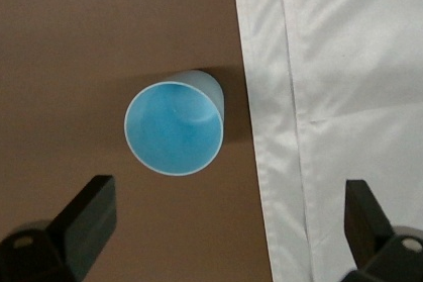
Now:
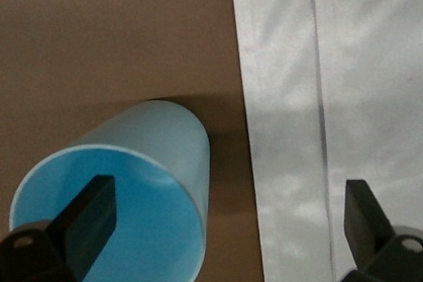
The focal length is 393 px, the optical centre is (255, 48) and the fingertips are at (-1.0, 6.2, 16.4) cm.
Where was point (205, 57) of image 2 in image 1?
[220, 43]
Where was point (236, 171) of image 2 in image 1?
[240, 114]
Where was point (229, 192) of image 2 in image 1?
[235, 127]
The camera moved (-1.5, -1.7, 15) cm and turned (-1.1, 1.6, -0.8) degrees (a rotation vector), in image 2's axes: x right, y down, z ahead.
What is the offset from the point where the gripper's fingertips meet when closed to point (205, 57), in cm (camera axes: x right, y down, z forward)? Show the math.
Same point in image 1: (220, 43)
Lens distortion: small
Corrected for the turn = (220, 43) rotated by (1.1, -1.6, 0.8) degrees = (209, 35)
Parallax in y = 35 - 57 = -22 px
Pixels from centre = 35 - 48 = -13 px
Depth = (focal length × move down - pixels from centre × move ahead) / parallax = (393 × (-1.7) - (-13) × 15) / (-22) = (-668.1 - (-195)) / (-22) = -473.1 / (-22) = 21.5 cm
Right of the camera = (x - centre x) × depth / focal length = (205 - 255) × 21.5 / 393 = -2.7 cm
Down from the camera = (y - centre y) × depth / focal length = (57 - 48) × 21.5 / 393 = 0.5 cm
From the fingertips = (right, down, depth) - fingertips = (-2.7, 0.5, 21.5) - (-1.0, 6.2, 16.4) = (-1.7, -5.7, 5.1) cm
If I closed now, would that point be between the fingertips? no
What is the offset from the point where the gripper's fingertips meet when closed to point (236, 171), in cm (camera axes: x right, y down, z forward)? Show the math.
Same point in image 1: (240, 114)
Lens distortion: small
Corrected for the turn = (240, 114) rotated by (1.1, -1.6, 0.8) degrees = (228, 106)
Parallax in y = 106 - 171 = -65 px
Pixels from centre = 106 - 48 = 58 px
Depth = (focal length × move down - pixels from centre × move ahead) / parallax = (393 × (-1.7) - 58 × 15) / (-65) = (-668.1 - 870) / (-65) = -1538.1 / (-65) = 23.7 cm
Right of the camera = (x - centre x) × depth / focal length = (236 - 255) × 23.7 / 393 = -1.1 cm
Down from the camera = (y - centre y) × depth / focal length = (171 - 48) × 23.7 / 393 = 7.4 cm
From the fingertips = (right, down, depth) - fingertips = (-1.1, 7.4, 23.7) - (-1.0, 6.2, 16.4) = (-0.1, 1.2, 7.3) cm
If I closed now, would that point be between the fingertips? no
